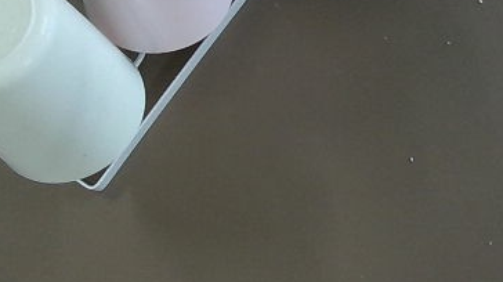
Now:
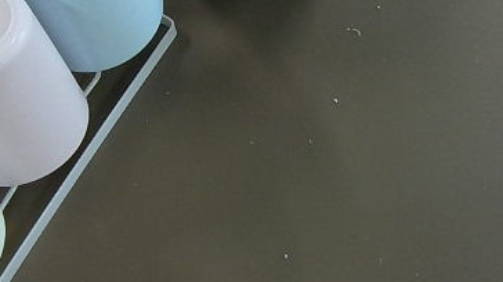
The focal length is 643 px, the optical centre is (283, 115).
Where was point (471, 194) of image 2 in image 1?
out of view
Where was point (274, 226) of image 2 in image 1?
[402, 127]
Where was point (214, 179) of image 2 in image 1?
[343, 72]
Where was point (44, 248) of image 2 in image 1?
[166, 123]
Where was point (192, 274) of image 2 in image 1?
[313, 166]
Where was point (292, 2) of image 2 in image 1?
out of view
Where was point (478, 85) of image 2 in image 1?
out of view
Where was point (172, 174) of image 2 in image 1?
[299, 63]
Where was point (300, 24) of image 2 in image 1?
out of view
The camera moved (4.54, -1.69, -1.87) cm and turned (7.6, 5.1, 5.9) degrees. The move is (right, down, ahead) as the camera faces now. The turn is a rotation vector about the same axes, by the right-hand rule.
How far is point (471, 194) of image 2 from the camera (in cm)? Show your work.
Match in image 1: out of view, so can't triangulate
Estimated depth ≈ 41.8 cm
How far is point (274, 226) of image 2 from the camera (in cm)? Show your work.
Match in image 1: (402, 127)
Lens distortion: small
With the camera's turn undone = (402, 127) rotated by (-7.6, -5.1, -5.9) degrees = (350, 203)
Parallax in x = 350 − 274 = 76 px
Pixels from centre = 350 − 283 = 67 px
Depth = (focal length × move right − pixels from centre × move ahead) ÷ parallax = (643 × 4.54 − 67 × (-1.87)) ÷ 76 = (2919.22 − (-125.29)) ÷ 76 = 3044.51 ÷ 76 = 40.1 cm
